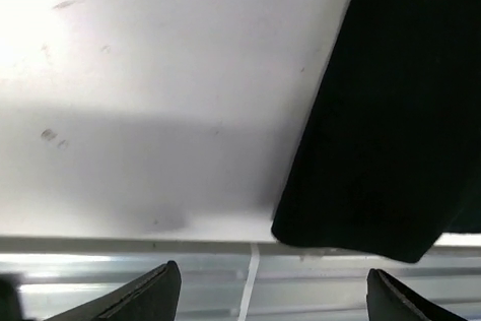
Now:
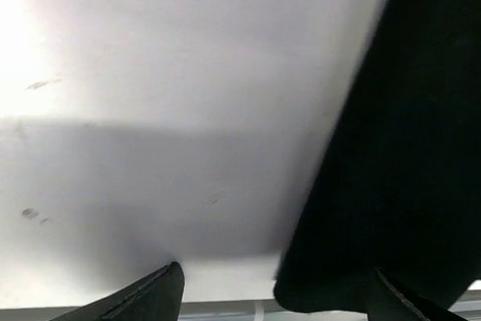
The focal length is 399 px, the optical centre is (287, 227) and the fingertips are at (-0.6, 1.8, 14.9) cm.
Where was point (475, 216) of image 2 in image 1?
[452, 153]
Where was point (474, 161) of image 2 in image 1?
[449, 98]
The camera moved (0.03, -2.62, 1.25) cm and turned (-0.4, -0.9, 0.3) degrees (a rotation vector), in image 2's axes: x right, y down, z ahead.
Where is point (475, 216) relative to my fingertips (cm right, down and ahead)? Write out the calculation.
Same point in image 1: (452, 153)
Lens distortion: small
Corrected for the turn = (452, 153) rotated by (0.4, 0.9, -0.3) degrees = (459, 149)
Shift in y = 149 - 216 = -67 px
Pixels from centre = 149 - 227 = -78 px
Depth = (focal length × move down - pixels from centre × move ahead) / shift = (399 × (-2.62) - (-78) × 1.25) / (-67) = (-1045.38 - (-97.5)) / (-67) = -947.88 / (-67) = 14.1 cm
Right of the camera = (x - centre x) × depth / focal length = (475 - 287) × 14.1 / 399 = 6.6 cm
Down from the camera = (y - centre y) × depth / focal length = (216 - 227) × 14.1 / 399 = -0.4 cm
Offset = (right, down, depth) - fingertips = (6.6, -0.4, 14.1) - (-0.6, 1.8, 14.9) = (7.2, -2.2, -0.8) cm
Between the fingers? no
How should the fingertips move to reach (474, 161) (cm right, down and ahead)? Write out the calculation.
Same point in image 1: (449, 98)
Lens distortion: small
Corrected for the turn = (449, 98) rotated by (0.4, 0.9, -0.3) degrees = (456, 93)
Shift in y = 93 - 161 = -68 px
Pixels from centre = 93 - 227 = -134 px
Depth = (focal length × move down - pixels from centre × move ahead) / shift = (399 × (-2.62) - (-134) × 1.25) / (-68) = (-1045.38 - (-167.5)) / (-68) = -877.88 / (-68) = 12.9 cm
Right of the camera = (x - centre x) × depth / focal length = (474 - 287) × 12.9 / 399 = 6.0 cm
Down from the camera = (y - centre y) × depth / focal length = (161 - 227) × 12.9 / 399 = -2.1 cm
Offset = (right, down, depth) - fingertips = (6.0, -2.1, 12.9) - (-0.6, 1.8, 14.9) = (6.6, -3.9, -2.0) cm
Between the fingers? no
